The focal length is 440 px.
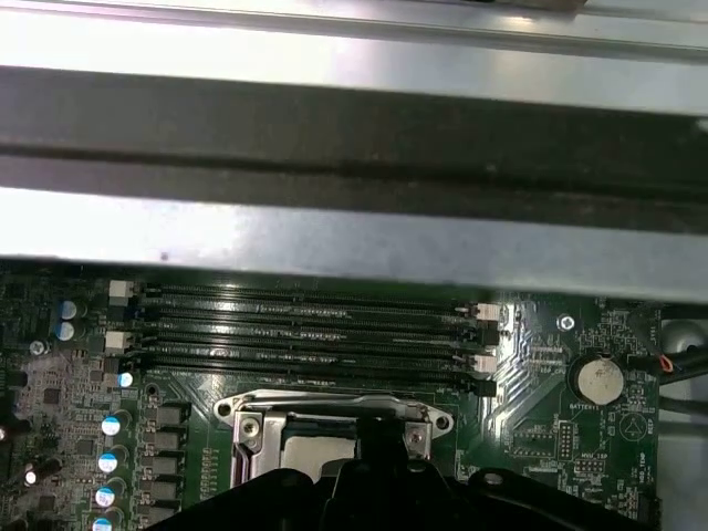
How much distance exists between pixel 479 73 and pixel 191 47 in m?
0.147

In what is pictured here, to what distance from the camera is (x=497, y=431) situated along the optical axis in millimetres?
190

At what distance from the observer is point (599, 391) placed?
18.5cm

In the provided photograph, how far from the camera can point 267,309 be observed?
0.620ft

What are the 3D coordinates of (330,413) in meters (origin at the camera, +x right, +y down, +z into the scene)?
(-0.009, 0.060, 0.186)

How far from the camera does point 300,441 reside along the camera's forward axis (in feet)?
0.592

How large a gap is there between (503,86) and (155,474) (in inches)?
9.63

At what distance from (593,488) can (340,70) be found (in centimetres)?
22.8

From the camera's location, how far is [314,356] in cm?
18.8

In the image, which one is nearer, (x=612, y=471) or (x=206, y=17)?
(x=612, y=471)

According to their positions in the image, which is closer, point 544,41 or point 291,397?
point 291,397

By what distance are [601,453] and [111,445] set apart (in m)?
0.212

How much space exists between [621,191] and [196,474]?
19.5 cm

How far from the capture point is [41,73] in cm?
4.2

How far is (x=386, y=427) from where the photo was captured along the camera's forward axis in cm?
14.6

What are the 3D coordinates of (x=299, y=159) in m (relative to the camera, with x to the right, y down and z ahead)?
(-0.005, -0.011, 0.042)

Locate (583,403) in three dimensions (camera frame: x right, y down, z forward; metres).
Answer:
(0.102, 0.058, 0.191)

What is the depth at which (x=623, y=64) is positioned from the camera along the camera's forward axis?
223 mm

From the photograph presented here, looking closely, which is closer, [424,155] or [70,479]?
[424,155]

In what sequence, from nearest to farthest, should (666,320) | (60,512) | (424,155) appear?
(424,155) → (60,512) → (666,320)

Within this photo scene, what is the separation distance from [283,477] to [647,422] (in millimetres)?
170

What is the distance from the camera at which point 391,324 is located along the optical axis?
189 mm

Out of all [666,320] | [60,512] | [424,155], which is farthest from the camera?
[666,320]
